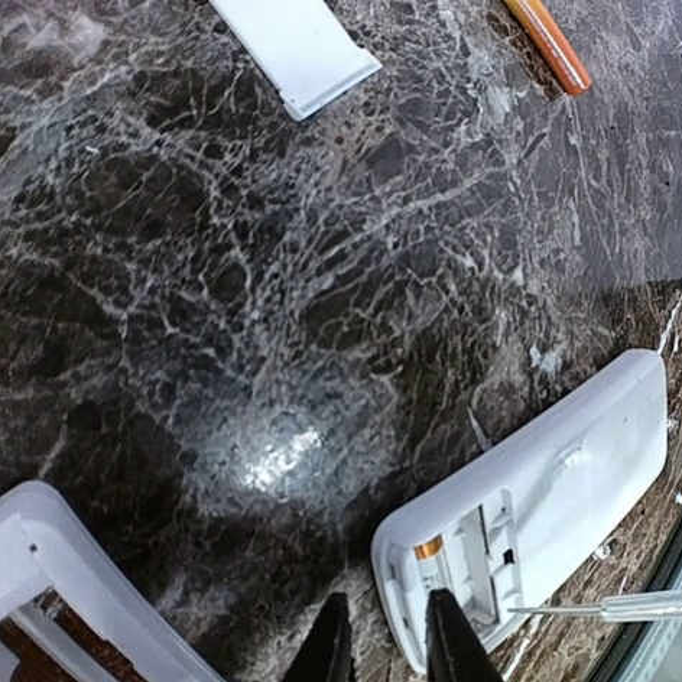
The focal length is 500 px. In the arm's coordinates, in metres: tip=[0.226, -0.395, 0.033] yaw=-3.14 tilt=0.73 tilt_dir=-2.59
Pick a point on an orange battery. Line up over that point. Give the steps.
Orange battery: at (544, 25)
Spot straight below the gripper: (342, 577)
Gap right in the image ≈ 0.070 m
Gap up in the image ≈ 0.154 m
Image right, in the arm's axes = (cos(yaw), sin(yaw)) = (cos(-3.14), sin(-3.14)) = (-1.000, -0.002)
Image up, in the arm's axes = (-sin(yaw), cos(yaw)) = (0.002, -1.000)
Move = gap right × image right + gap up × image up = 0.070 × (-1.000, -0.002) + 0.154 × (0.002, -1.000) = (-0.070, -0.154) m
Target = tip + move = (0.226, -0.395) + (-0.070, -0.154) = (0.156, -0.549) m
Distance to move = √((-0.070)² + (-0.154)²) = 0.169 m
Lined up before moving (within 0.02 m)? 0.169 ≥ 0.02, so no
